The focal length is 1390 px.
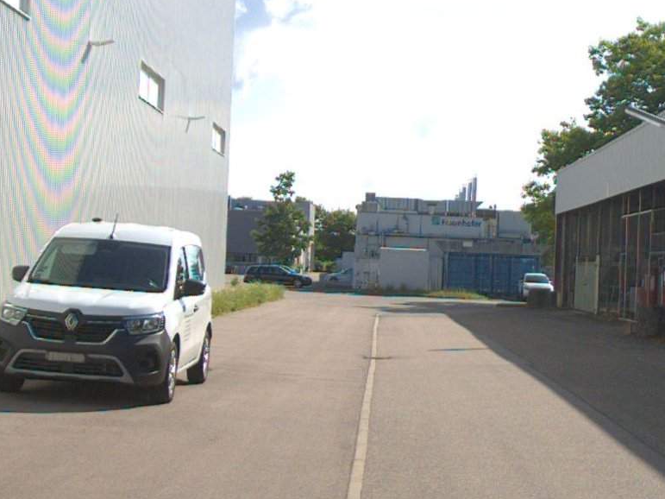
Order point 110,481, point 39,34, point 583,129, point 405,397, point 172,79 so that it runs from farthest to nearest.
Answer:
point 583,129
point 172,79
point 39,34
point 405,397
point 110,481

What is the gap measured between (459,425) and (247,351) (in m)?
11.0

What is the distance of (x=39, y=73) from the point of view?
27845mm

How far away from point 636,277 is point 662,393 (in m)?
25.2

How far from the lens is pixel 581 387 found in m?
18.0

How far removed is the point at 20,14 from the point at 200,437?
16.2 metres

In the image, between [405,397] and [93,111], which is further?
[93,111]

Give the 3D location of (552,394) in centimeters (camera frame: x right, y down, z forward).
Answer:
(269, 169, 1686)

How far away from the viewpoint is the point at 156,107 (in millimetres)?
42057

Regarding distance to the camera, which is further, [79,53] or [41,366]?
[79,53]

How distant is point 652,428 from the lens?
13.4 meters

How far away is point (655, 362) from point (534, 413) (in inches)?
370

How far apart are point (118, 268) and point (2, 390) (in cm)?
234

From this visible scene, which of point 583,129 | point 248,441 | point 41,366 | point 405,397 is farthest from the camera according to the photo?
point 583,129

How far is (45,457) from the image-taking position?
34.4ft

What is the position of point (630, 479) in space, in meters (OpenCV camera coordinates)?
(2.18, 1.61, 10.12)

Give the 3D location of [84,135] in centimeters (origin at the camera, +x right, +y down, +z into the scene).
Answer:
(-560, -247, 3214)

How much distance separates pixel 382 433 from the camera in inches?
517

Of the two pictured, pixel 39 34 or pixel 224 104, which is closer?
pixel 39 34

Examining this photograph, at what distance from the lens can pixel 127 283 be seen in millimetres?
16422

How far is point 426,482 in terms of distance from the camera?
10.3 meters

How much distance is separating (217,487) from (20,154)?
18.0 m

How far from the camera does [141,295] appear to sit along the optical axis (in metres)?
14.5
